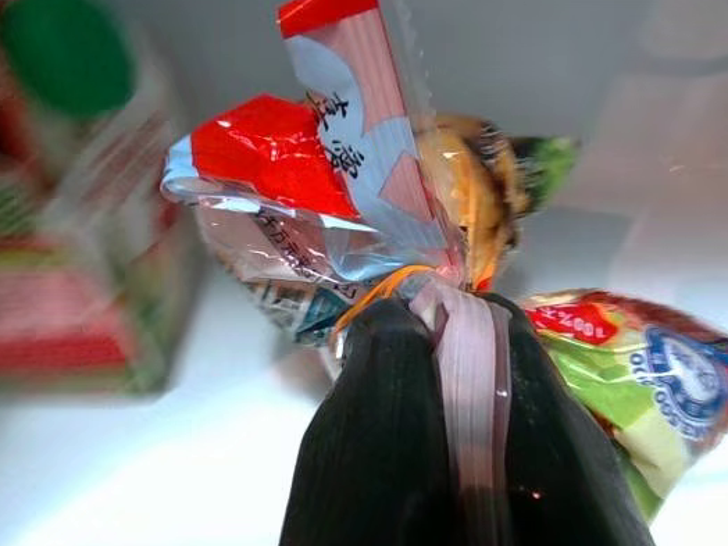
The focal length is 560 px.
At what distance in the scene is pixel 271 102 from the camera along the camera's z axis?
10.8cm

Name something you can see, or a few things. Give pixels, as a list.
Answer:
- clear snack bag (350, 209)
- green cap (67, 52)

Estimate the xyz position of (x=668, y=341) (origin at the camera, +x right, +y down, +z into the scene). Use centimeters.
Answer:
(5.8, 1.3, 10.4)

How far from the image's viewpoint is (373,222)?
10.4 cm

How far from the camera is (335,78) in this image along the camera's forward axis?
0.297 feet

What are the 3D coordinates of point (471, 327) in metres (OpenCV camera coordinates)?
(0.015, 0.007, 0.075)

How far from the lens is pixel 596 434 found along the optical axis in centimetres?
6.4

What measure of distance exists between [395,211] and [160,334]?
0.110 m

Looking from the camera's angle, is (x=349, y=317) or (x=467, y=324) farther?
(x=349, y=317)

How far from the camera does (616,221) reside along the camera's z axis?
241 mm

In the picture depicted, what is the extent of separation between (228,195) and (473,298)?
0.165 ft

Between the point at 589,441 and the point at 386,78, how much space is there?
0.198ft

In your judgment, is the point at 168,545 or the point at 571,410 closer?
the point at 571,410

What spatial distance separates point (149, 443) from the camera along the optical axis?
0.160 meters

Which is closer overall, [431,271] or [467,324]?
[467,324]

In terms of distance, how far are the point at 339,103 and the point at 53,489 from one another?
132 mm

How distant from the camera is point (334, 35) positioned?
0.086 m

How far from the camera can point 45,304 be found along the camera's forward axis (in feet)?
0.533
